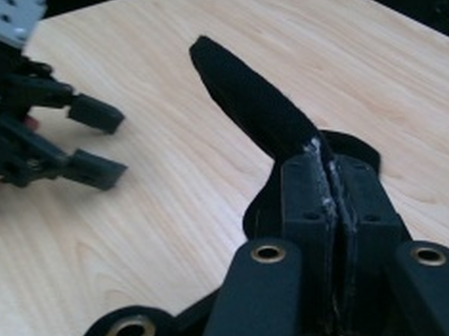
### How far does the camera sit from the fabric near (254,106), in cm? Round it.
12 centimetres.

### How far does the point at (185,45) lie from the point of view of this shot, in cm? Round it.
48 centimetres.

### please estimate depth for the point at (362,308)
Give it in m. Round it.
0.08 metres.

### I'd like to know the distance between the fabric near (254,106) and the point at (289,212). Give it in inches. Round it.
2 inches.

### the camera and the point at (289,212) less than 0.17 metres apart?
Yes.

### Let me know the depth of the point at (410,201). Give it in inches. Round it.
12 inches.

